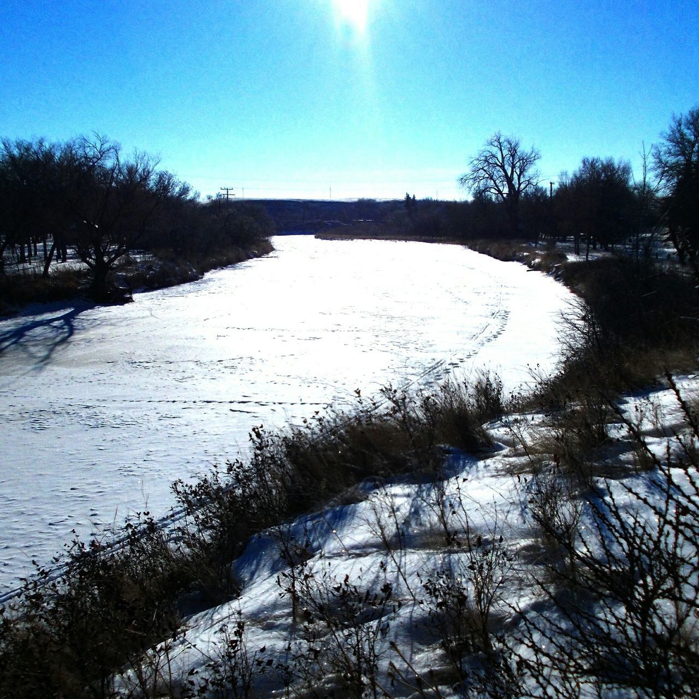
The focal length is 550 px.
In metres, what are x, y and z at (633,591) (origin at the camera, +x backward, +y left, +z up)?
(-1.97, -1.01, -0.86)

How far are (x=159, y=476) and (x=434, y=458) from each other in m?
3.99

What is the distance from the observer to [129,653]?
123 inches

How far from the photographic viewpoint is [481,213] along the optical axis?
7069cm

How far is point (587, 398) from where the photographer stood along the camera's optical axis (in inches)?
244

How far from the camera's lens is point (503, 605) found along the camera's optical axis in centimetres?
306

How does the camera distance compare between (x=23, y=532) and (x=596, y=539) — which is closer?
(x=596, y=539)

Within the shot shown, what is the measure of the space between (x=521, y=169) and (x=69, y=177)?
5962 cm

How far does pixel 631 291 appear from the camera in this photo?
41.1 feet

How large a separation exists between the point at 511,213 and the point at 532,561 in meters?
71.9

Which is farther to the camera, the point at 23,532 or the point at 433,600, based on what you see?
the point at 23,532

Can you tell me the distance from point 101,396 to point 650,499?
1106 centimetres

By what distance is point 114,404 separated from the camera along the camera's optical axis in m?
11.3

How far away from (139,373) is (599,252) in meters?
34.7

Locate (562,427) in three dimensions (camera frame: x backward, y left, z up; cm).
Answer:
(-591, -227, -83)

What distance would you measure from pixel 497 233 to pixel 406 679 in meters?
68.6

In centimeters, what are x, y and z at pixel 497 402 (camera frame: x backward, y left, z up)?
(-838, -224, -80)

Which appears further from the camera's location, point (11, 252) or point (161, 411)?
point (11, 252)

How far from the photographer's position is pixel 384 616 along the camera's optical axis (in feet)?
10.8

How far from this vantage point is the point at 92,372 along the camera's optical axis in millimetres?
14195

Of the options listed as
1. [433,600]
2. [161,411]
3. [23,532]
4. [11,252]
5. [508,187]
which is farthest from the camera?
[508,187]

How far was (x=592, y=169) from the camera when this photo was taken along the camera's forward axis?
37.1m

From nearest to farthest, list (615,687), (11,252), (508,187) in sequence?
(615,687)
(11,252)
(508,187)
